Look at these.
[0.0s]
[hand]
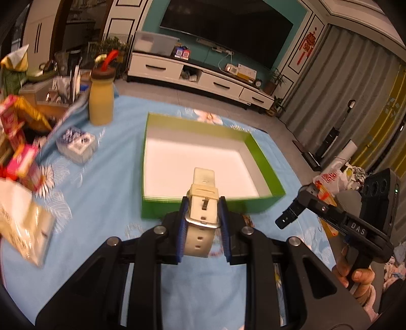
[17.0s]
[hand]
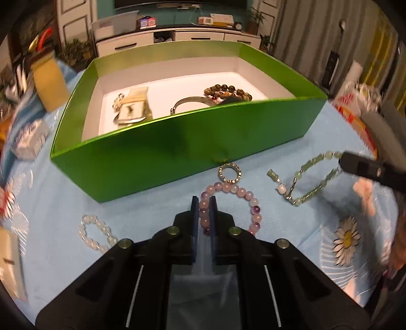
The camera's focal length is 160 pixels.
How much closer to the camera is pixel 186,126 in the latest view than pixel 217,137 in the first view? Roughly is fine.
0.31 meters.

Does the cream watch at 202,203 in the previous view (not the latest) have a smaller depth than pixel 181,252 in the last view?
No.

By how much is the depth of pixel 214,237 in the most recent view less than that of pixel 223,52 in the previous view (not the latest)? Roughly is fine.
1.63 meters.

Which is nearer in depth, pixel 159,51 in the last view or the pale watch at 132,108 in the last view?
The pale watch at 132,108 in the last view.

